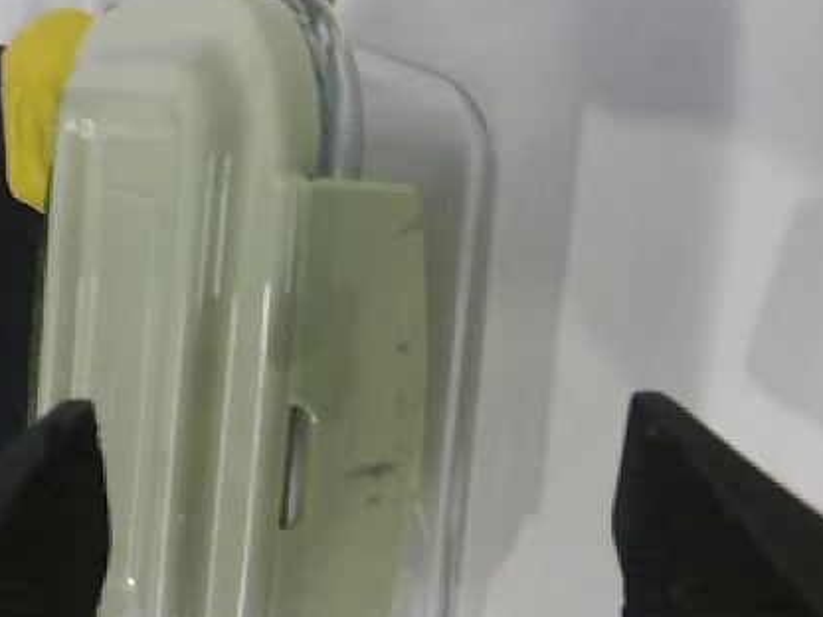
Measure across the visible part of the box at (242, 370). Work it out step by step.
Real size ≈ 9.5 cm
Opposite edges: (39, 356), (473, 387)
Apparent size = √((473 - 39)² + (387 - 356)²) = 435 px
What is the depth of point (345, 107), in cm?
14.3
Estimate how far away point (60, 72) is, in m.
0.31
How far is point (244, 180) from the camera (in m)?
0.14
